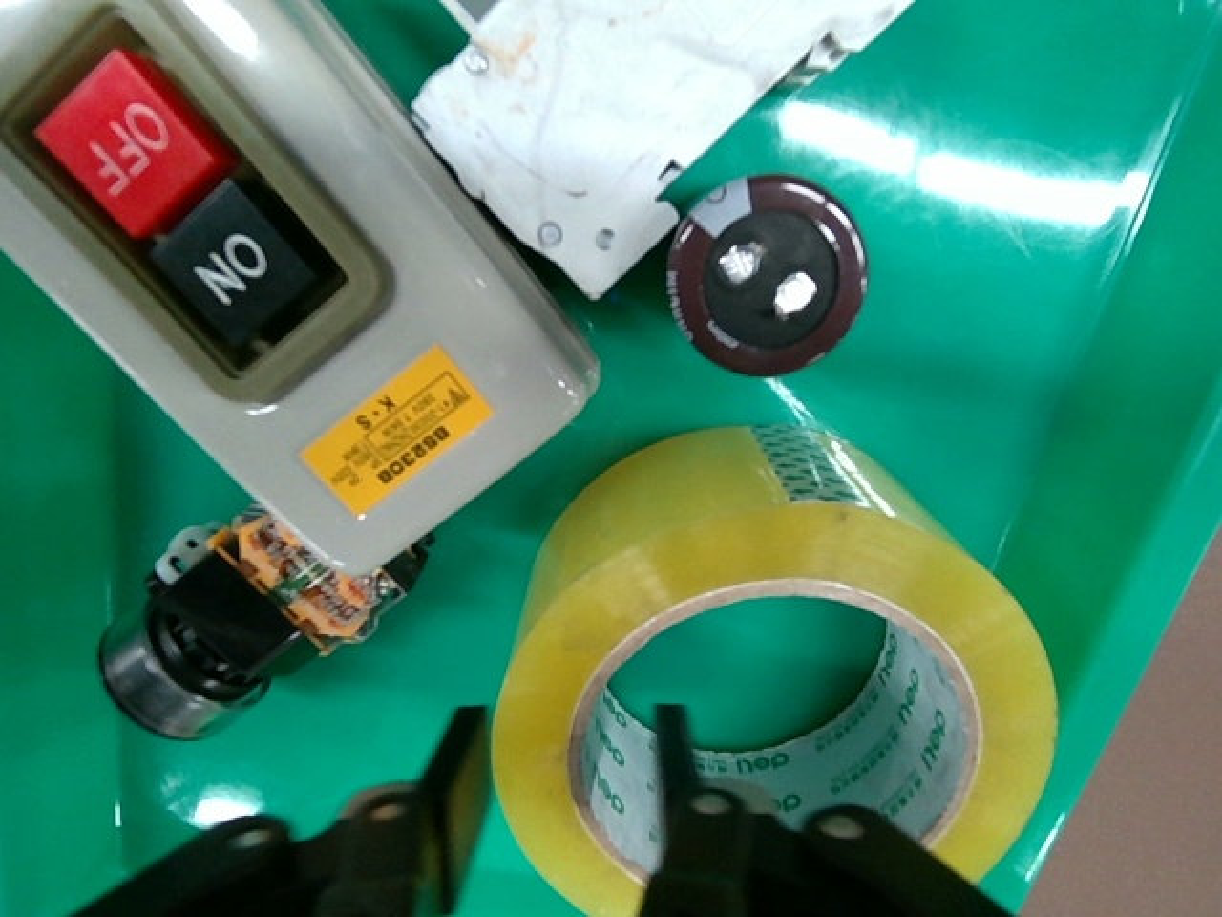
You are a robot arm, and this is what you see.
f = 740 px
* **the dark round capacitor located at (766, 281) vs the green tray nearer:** the dark round capacitor
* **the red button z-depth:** 10 centimeters
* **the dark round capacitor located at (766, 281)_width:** 3 centimeters
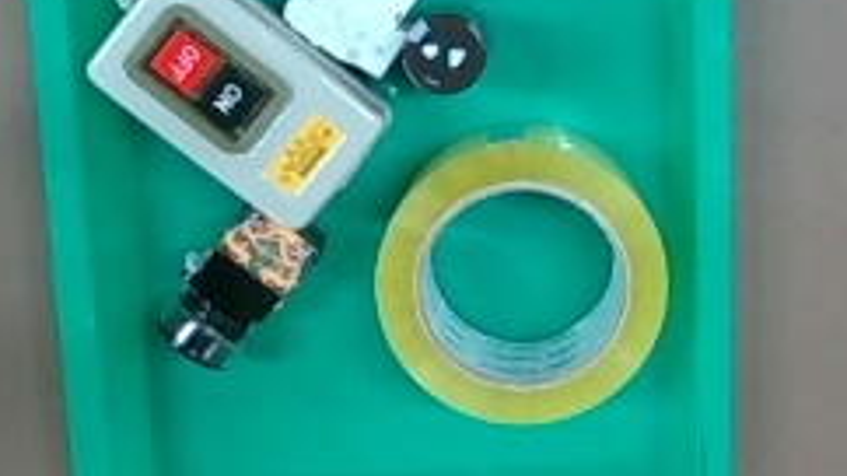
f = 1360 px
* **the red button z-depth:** 48 centimeters
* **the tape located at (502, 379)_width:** 11 centimeters
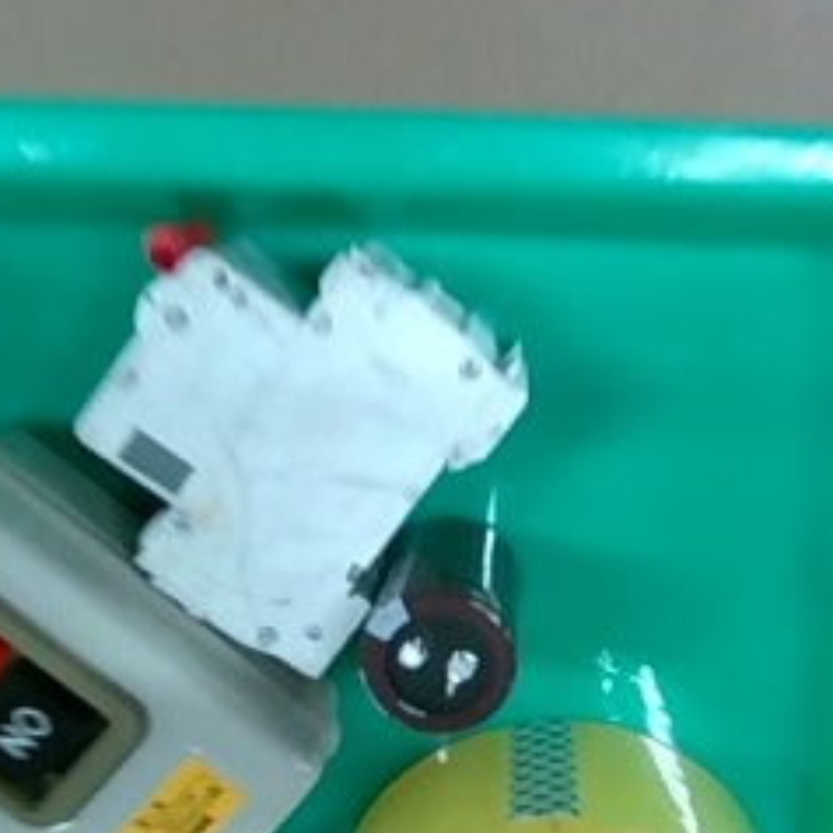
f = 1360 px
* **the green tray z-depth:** 30 centimeters
